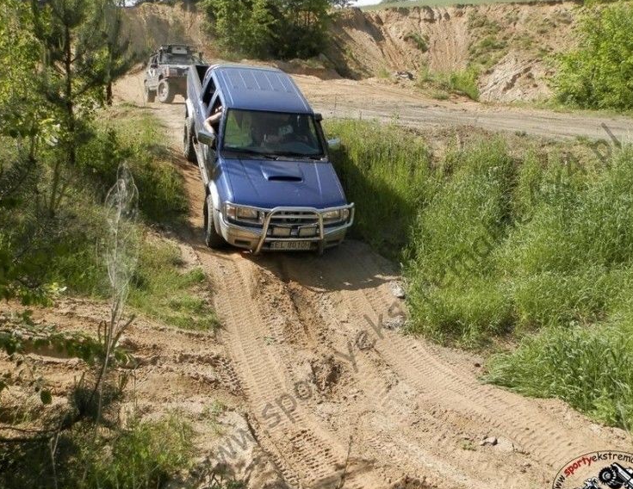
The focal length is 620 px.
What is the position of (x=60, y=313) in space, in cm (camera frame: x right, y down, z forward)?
(-277, 75, 669)

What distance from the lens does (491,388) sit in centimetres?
674

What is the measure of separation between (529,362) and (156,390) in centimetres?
402

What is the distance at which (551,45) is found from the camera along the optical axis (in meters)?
33.5

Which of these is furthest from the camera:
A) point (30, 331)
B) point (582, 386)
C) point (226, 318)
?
point (226, 318)

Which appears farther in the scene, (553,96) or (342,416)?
(553,96)

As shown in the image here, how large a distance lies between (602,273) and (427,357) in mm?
2714

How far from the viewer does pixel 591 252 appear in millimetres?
8447

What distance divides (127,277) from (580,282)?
20.5 ft

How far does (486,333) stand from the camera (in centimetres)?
779

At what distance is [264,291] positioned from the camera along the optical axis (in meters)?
8.23

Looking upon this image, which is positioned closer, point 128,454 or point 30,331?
point 30,331

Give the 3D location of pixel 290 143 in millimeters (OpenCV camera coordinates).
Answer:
(-389, -1529, 9342)

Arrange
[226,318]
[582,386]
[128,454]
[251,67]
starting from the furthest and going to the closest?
[251,67] → [226,318] → [582,386] → [128,454]

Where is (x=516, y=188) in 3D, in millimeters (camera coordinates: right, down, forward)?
(3328, -924, 10226)

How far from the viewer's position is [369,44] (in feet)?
117

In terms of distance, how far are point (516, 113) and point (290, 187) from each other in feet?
34.1

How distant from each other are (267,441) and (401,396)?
1726mm

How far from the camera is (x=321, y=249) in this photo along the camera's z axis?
8.72 m

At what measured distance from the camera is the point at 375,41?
3652 centimetres

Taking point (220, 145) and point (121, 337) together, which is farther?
point (220, 145)

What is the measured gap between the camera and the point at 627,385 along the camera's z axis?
5.88m

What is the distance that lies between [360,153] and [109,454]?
7486 mm
